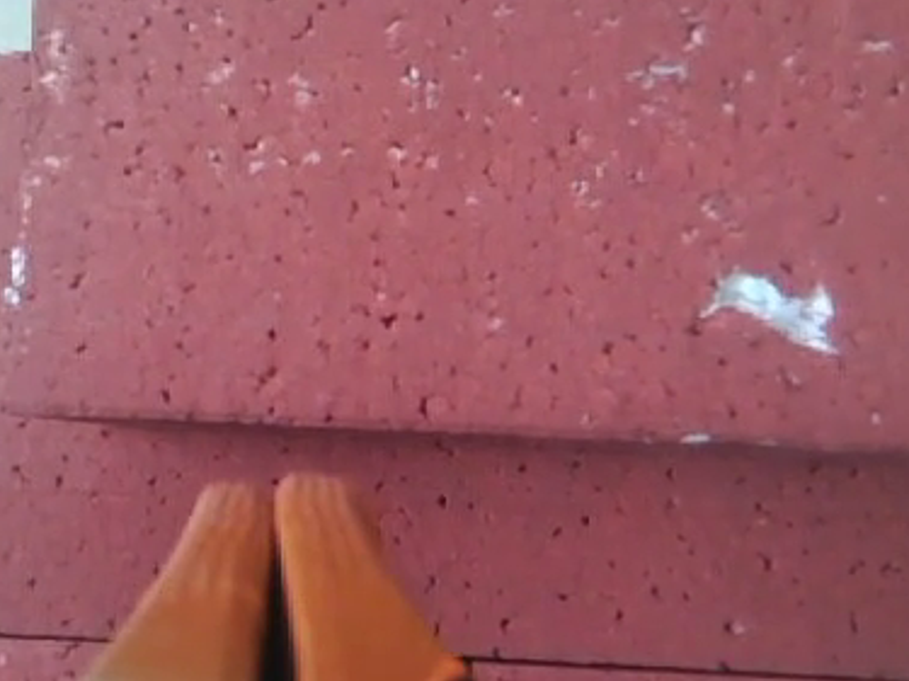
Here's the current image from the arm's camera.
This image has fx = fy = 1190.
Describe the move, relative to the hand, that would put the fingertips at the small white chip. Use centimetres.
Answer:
7.1 centimetres to the right, 0.5 centimetres up, 5.7 centimetres forward
